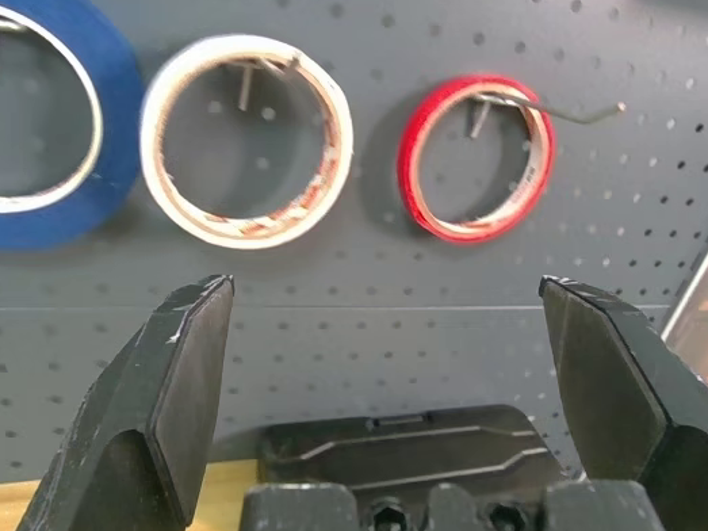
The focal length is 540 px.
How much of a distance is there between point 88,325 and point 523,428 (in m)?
0.301

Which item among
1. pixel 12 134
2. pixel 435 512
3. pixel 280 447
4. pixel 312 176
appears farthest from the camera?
pixel 280 447

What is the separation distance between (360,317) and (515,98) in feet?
0.501

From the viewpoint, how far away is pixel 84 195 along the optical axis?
23.4 cm

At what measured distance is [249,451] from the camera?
35.6cm

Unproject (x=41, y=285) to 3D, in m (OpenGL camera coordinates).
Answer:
(-0.154, -0.010, -0.261)

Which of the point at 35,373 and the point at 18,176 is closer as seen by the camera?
the point at 18,176

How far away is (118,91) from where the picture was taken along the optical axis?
0.719ft

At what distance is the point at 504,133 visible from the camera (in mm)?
299

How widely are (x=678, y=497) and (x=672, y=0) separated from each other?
30.2 cm

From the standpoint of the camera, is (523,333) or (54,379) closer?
(54,379)

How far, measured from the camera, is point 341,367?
0.347m

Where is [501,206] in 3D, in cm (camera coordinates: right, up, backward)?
(8.9, 3.5, -32.2)

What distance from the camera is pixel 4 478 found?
307mm

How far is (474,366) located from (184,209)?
242 millimetres

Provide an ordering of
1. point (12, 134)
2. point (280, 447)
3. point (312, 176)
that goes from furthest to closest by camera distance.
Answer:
point (280, 447), point (312, 176), point (12, 134)

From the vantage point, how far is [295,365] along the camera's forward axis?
0.334m

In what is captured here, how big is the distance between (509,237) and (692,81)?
143 millimetres

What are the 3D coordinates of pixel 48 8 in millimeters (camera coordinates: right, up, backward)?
(-116, 98, -200)

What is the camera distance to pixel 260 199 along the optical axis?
0.900 ft

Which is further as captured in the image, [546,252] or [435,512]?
[546,252]

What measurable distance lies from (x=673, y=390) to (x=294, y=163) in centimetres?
21.4

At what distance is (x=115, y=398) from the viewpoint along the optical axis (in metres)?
0.081
